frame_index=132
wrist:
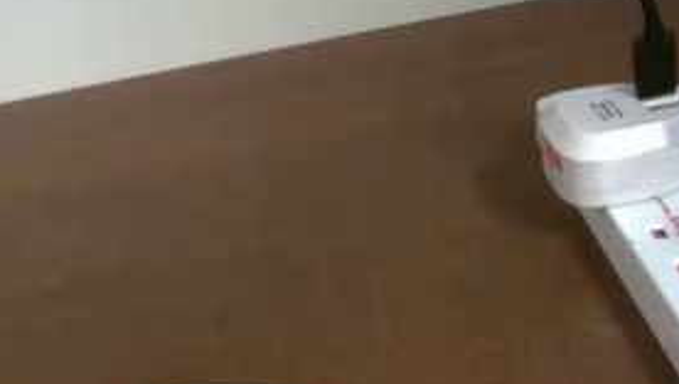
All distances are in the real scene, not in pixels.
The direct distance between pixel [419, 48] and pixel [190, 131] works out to 0.176 m.
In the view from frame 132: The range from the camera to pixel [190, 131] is 0.530 m.
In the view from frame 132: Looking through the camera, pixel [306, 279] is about 0.388 m away.
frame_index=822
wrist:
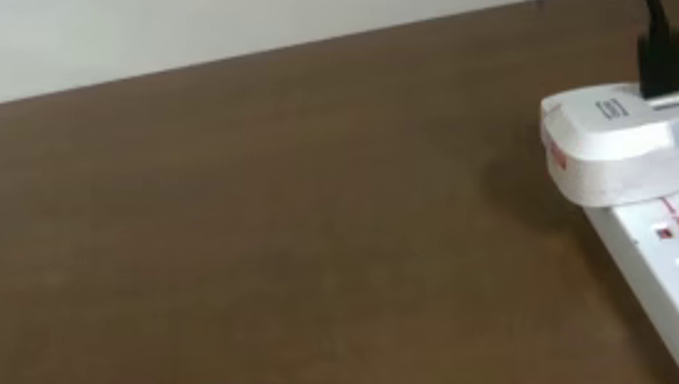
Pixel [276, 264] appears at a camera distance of 0.401 m.
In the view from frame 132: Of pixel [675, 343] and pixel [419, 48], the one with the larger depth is pixel [419, 48].
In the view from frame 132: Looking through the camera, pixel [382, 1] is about 0.612 m away.
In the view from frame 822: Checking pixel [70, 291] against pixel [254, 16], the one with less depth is pixel [70, 291].
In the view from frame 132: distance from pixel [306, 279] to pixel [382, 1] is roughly 0.295 m
